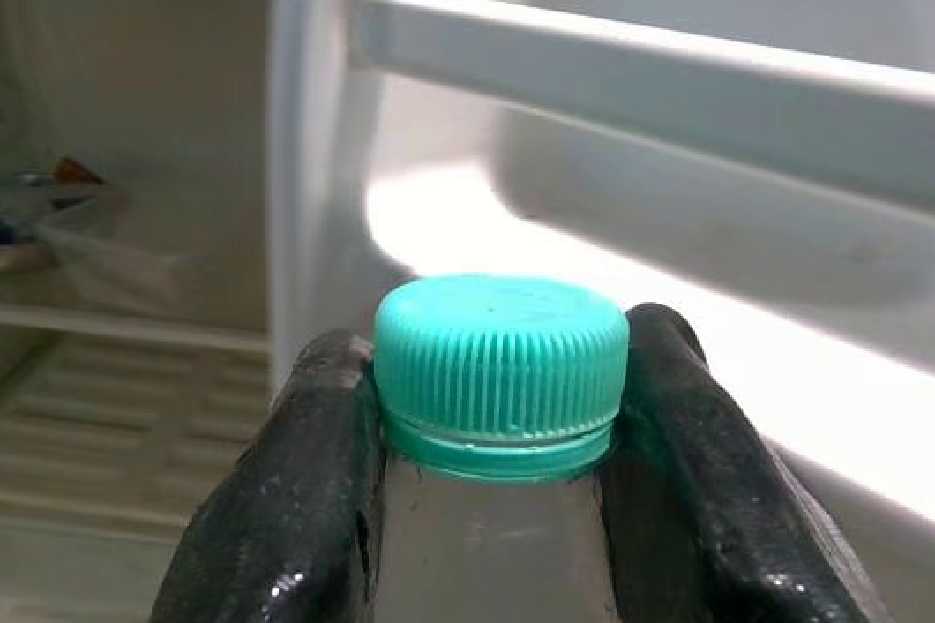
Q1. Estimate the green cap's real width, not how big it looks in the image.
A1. 2.7 centimeters

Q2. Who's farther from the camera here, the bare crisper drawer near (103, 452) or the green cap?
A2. The bare crisper drawer

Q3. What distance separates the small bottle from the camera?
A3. 7.2 centimeters

